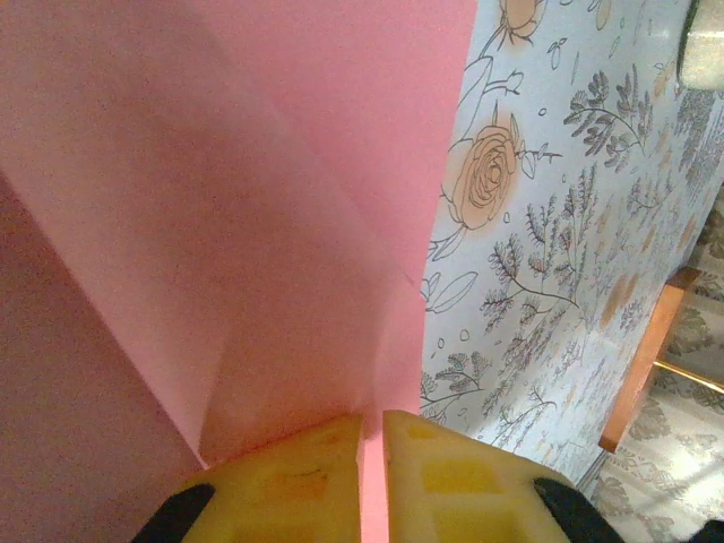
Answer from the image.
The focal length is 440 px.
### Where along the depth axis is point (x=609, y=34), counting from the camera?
0.134 meters

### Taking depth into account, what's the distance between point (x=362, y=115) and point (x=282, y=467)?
0.058 meters

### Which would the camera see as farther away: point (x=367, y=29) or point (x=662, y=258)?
Point (x=662, y=258)

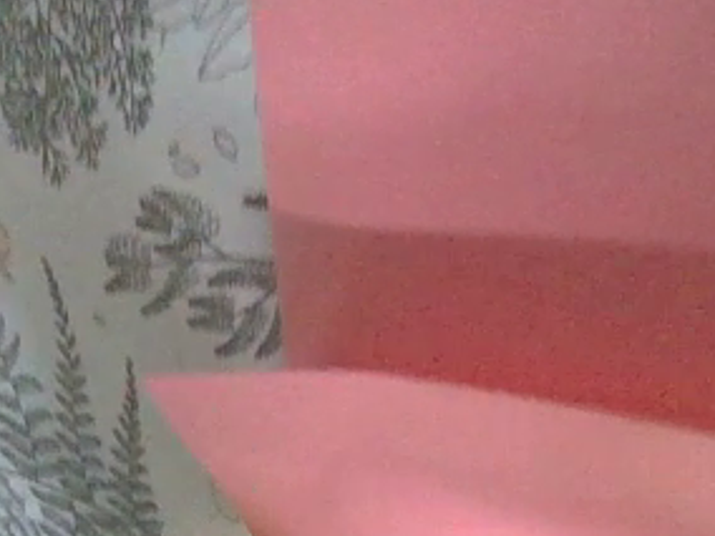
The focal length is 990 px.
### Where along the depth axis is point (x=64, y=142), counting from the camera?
0.173 meters

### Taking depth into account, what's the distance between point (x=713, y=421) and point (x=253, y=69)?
0.077 meters

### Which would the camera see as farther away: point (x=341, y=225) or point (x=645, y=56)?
Point (x=341, y=225)

